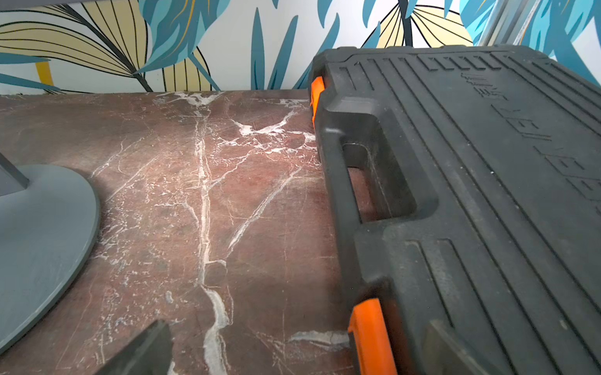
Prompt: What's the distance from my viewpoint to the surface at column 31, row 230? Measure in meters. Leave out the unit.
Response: 0.213

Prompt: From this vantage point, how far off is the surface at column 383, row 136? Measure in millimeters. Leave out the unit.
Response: 210

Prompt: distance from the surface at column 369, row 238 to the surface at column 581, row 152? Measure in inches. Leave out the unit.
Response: 7.0

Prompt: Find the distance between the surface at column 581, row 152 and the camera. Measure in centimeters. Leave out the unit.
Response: 19.2

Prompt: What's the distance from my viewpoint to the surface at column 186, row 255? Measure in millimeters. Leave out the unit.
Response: 219

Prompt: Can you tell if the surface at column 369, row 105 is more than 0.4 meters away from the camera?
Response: No.

